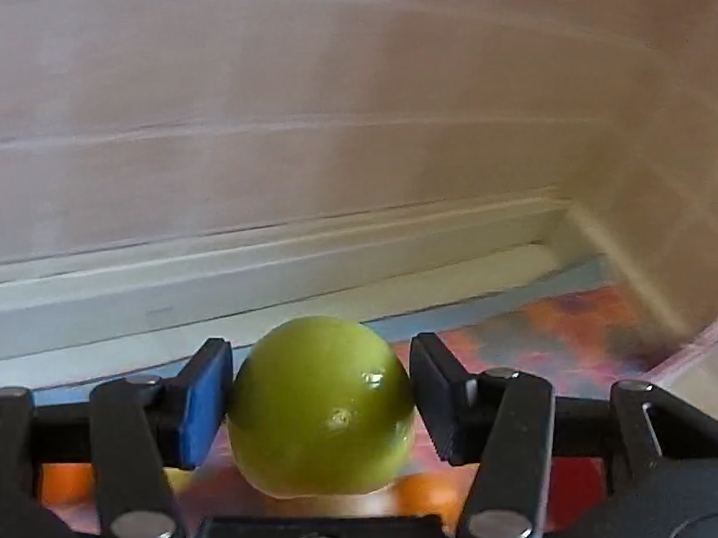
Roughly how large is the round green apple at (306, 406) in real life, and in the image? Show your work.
Actual size ≈ 4.2 cm
Endpoints: (228, 410), (411, 401)
Size in pixels = sqrt((411 - 228)^2 + (410 - 401)^2) = 183 px
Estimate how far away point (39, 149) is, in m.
0.249
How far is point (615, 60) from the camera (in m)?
0.447
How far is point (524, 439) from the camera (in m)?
0.080
